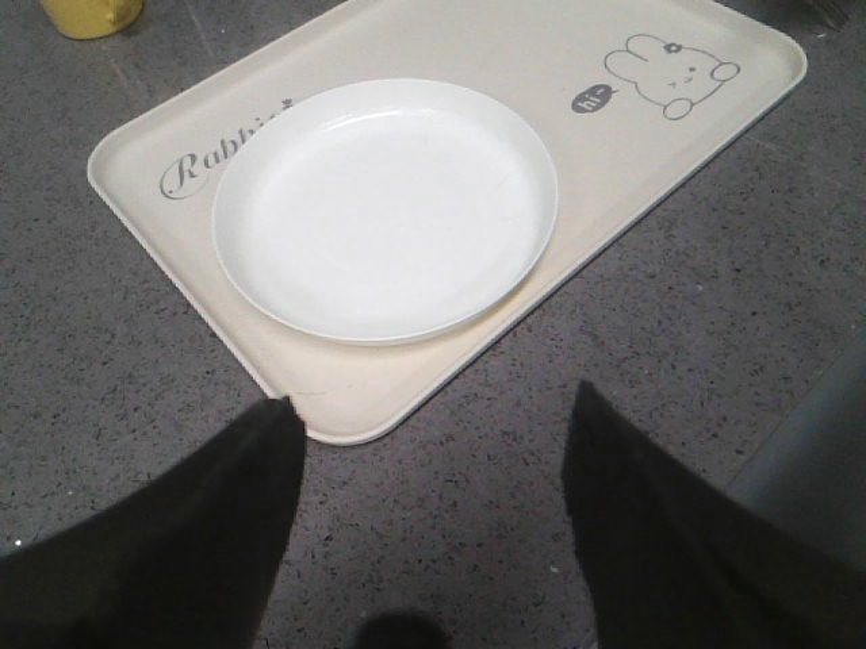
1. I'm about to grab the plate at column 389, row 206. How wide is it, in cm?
Maybe 18.1 centimetres.
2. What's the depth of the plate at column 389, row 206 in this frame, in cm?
The depth is 37.0 centimetres.
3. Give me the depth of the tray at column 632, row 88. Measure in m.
Depth: 0.413 metres.
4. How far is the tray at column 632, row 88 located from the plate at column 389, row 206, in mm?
About 173 millimetres, straight-line.
